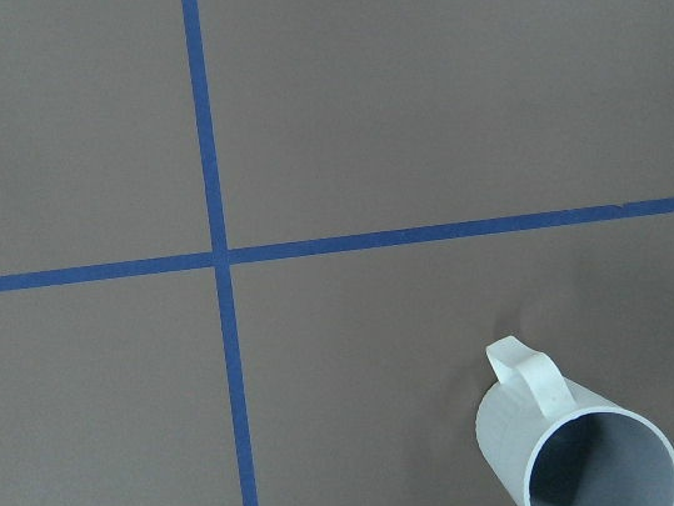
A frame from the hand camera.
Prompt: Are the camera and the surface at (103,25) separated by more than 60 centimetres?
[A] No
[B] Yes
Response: [A] No

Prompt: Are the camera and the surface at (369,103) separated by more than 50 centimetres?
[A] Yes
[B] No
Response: [B] No

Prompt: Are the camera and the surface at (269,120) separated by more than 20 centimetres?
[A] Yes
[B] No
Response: [A] Yes

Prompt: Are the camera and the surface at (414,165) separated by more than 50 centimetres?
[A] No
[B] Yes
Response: [A] No

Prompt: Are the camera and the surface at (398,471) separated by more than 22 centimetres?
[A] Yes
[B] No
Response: [A] Yes

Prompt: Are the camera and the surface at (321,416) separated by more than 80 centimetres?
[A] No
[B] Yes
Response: [A] No

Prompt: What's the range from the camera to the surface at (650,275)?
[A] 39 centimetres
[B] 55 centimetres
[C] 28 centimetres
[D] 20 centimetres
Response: [A] 39 centimetres

